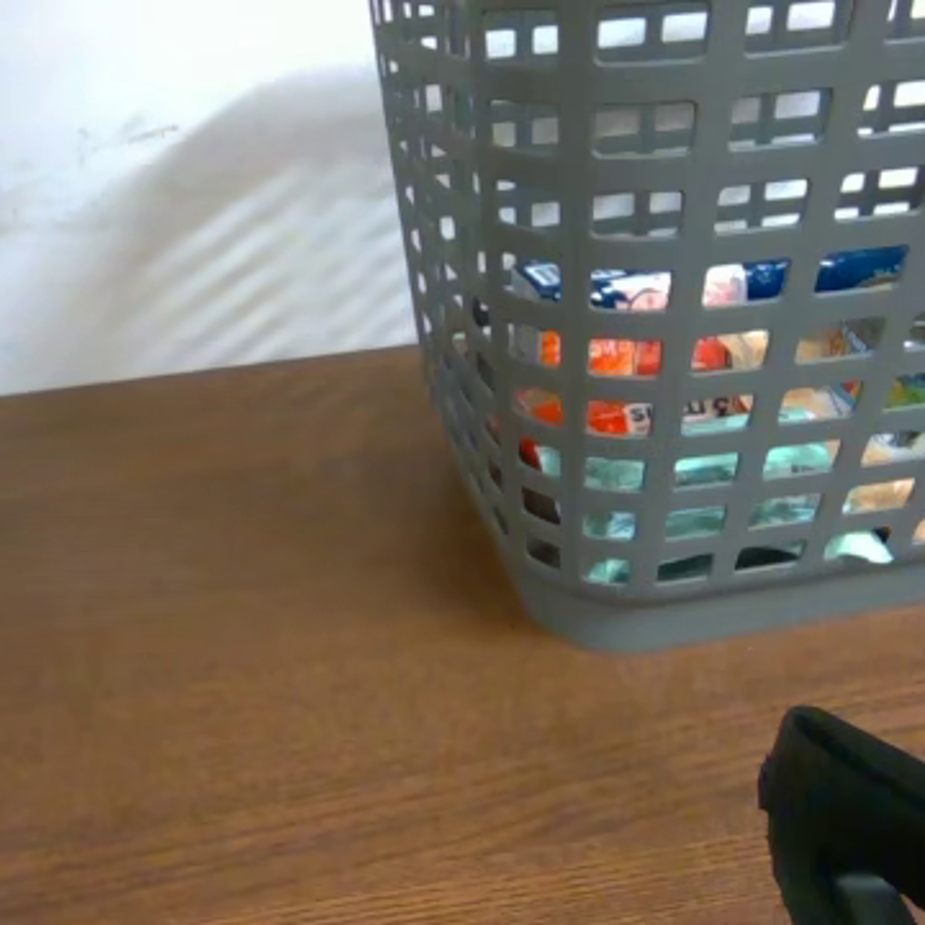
What is the forward (approach-axis) distance from the jaw tips to the basket @ 795,229 in millimeters? Roughly is fine. Along the gripper's pointing direction, the basket @ 795,229 lies ahead of the fingertips by 174 mm.
Am I to the right of the basket @ 795,229, meaning I should slide left? Yes or no? no
Give the vertical distance between the gripper's pointing direction and the basket @ 795,229 in the hand-mounted camera view. Answer in millimeters. Roughly is fine. Aligning the fingers with the basket @ 795,229, as seen in the wrist camera, takes a vertical move of 28 mm up.
